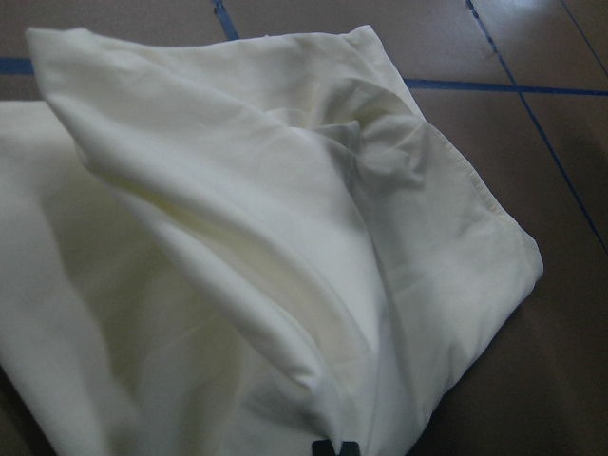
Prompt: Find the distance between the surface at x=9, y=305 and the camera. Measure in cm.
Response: Depth: 17.4 cm.

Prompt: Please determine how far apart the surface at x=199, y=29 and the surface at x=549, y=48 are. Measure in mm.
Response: I'd say 603 mm.

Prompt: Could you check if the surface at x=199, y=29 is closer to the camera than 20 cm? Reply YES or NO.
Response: NO

